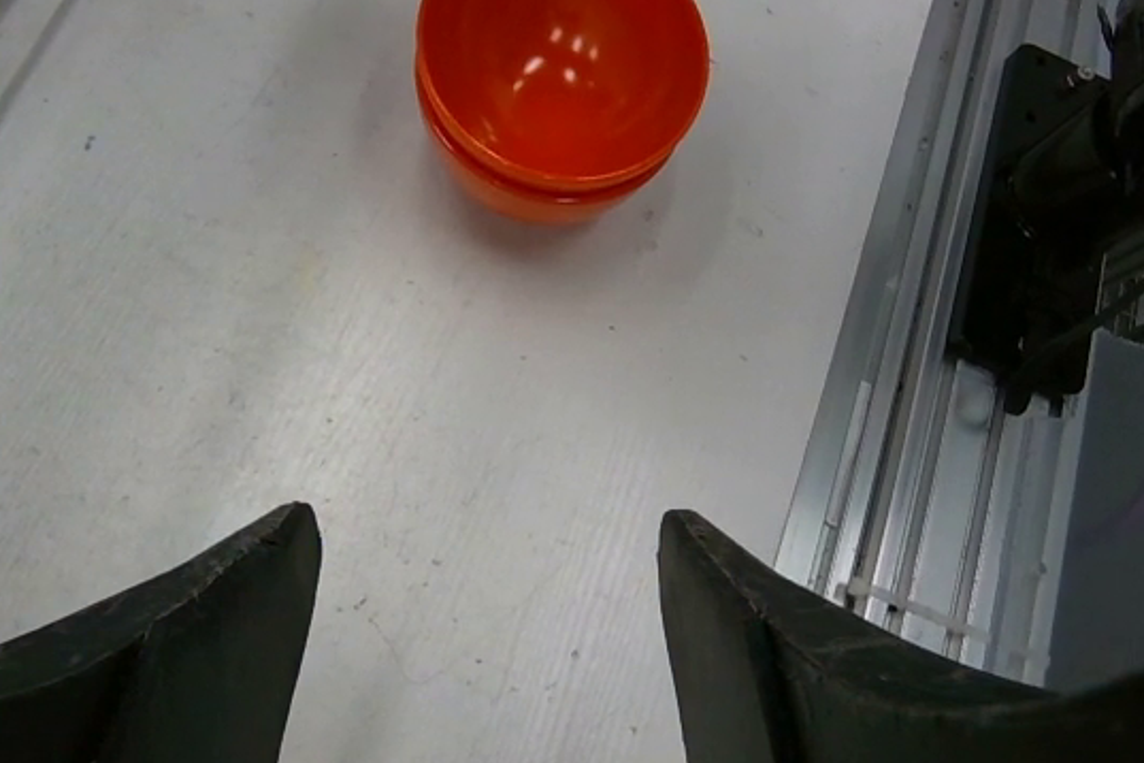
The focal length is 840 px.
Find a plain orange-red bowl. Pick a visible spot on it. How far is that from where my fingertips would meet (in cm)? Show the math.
Where the fingertips would meet: pixel (484, 528), depth ≈ 14.9 cm
Plain orange-red bowl: pixel (565, 75), depth ≈ 36.1 cm
Forward = object depth - fingertip depth = 36.1 - 14.9 = 21.2 cm
Right of the fingertips ≈ 2.8 cm
Down from the fingertips ≈ -17.2 cm
Total distance = sqrt(forward^2 + right^2 + down^2) = sqrt(21.2^2 + 2.8^2 + (-17.2)^2) = 27.4 cm
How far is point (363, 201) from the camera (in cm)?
36.9
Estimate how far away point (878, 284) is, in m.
0.41
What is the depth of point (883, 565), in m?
0.37
